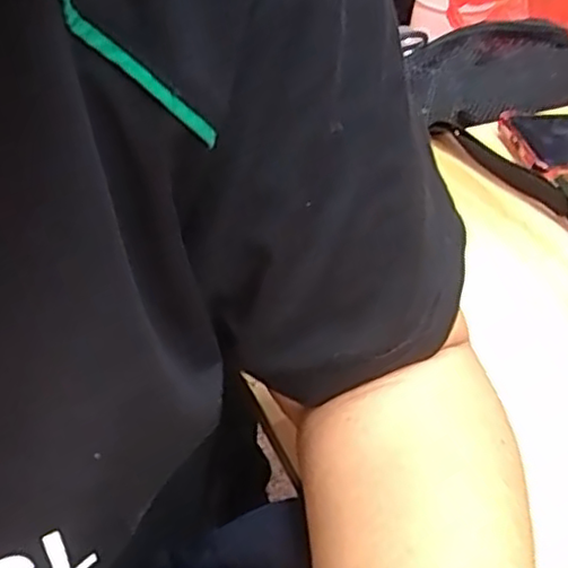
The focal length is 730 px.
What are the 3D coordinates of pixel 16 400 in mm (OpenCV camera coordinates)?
(-69, 30, 186)

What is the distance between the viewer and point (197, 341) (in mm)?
235

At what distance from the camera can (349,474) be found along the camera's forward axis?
0.236 meters

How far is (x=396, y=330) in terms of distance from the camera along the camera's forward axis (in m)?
0.248

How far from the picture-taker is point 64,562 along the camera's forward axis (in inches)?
8.23

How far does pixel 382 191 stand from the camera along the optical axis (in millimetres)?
223

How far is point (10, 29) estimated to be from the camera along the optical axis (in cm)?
14.7

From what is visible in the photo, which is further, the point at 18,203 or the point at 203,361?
the point at 203,361

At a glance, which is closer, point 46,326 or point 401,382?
point 46,326

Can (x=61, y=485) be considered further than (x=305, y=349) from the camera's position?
No

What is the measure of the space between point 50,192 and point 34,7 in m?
0.040

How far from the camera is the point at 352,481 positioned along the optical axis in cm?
23.3

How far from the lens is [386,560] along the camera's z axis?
0.641ft

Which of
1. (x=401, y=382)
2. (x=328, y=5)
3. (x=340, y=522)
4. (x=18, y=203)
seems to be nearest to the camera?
(x=18, y=203)

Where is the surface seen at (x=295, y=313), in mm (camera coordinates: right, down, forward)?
(4, 9, 233)

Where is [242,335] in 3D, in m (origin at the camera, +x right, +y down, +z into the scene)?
(-0.014, 0.017, 0.242)

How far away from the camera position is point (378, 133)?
217mm

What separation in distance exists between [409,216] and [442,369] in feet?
0.202

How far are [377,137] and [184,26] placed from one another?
73 mm

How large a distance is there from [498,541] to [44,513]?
125 millimetres

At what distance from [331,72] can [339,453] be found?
0.124 meters

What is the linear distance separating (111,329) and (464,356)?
0.493 feet

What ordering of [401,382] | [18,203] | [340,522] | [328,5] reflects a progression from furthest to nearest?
[401,382]
[340,522]
[328,5]
[18,203]
